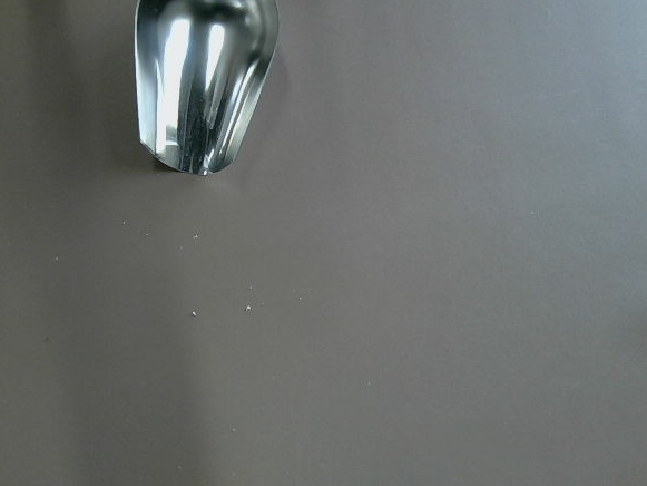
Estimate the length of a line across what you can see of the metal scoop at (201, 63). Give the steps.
True size ≈ 9.2 cm
Edges: (135, 63), (271, 63)
Apparent size = 271 - 135 = 136 px
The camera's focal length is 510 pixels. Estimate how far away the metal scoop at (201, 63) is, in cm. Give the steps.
Distance from the camera = focal length × true size / apparent size = 510 × 9.2 / 136 = 34.5 cm
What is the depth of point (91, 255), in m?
0.372
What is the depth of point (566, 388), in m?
0.376
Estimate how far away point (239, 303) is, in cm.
37.3
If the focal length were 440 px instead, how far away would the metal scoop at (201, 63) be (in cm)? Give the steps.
Distance from the camera = focal length × true size / apparent size = 440 × 9.2 / 136 = 29.8 cm
